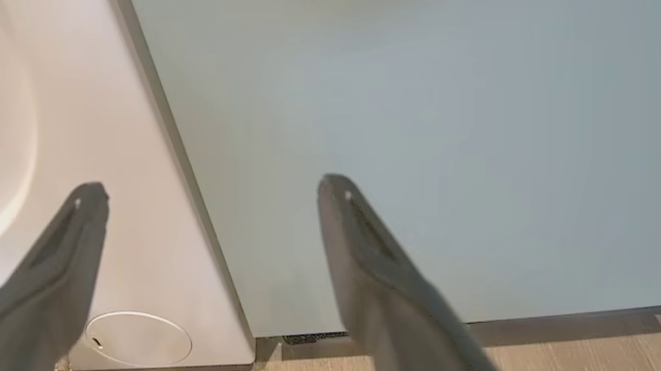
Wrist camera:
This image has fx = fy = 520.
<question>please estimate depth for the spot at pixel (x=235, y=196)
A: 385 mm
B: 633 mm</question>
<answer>A</answer>
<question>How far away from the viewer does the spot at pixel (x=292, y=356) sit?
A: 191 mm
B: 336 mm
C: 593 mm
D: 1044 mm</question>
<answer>C</answer>
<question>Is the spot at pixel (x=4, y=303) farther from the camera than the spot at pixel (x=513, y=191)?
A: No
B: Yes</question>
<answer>A</answer>
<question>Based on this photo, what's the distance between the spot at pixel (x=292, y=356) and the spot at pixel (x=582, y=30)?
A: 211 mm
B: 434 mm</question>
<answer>B</answer>
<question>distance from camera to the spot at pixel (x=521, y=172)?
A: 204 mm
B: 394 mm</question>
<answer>B</answer>
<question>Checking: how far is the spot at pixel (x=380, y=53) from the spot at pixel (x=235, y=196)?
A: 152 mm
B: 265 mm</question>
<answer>A</answer>
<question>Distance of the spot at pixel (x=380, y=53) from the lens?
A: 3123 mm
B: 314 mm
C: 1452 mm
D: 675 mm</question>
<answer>B</answer>
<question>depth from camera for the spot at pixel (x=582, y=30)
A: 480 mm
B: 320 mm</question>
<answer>B</answer>
